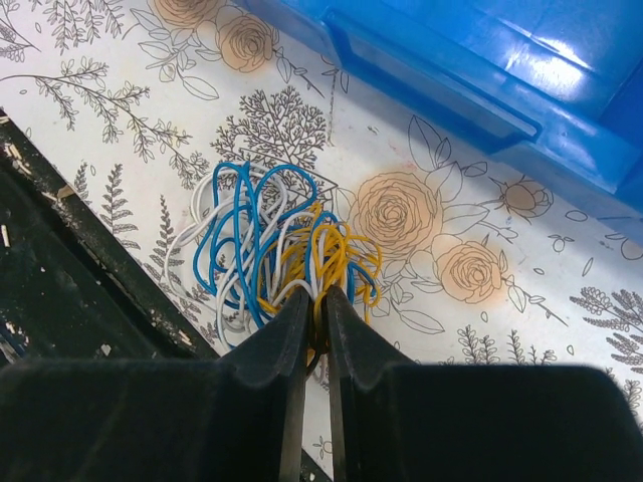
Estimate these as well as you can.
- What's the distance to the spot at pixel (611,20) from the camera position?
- Maybe 15.6 cm.
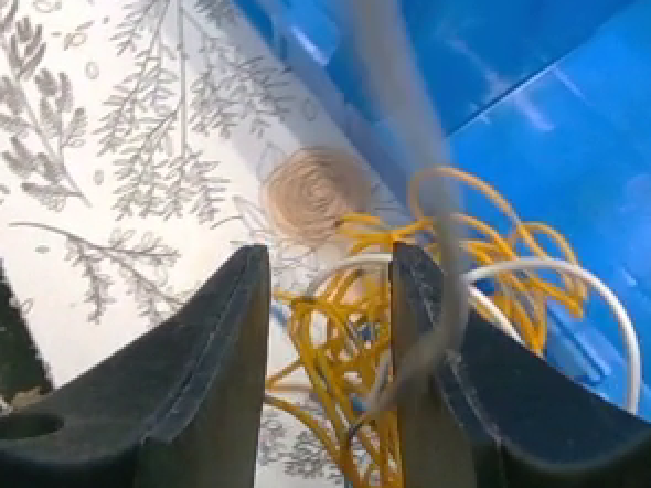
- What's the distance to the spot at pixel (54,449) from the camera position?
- Maybe 6.7 cm.
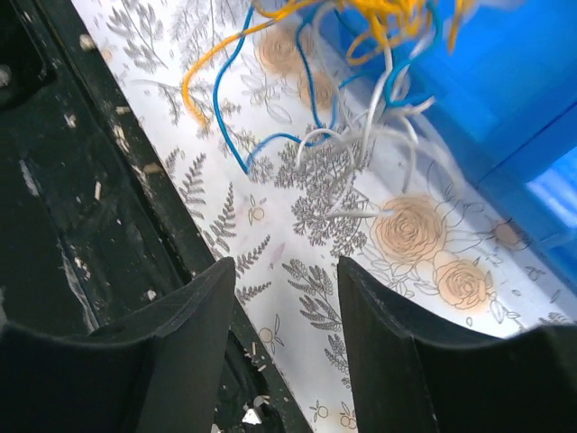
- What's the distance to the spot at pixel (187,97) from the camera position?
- Maybe 24.6 cm.
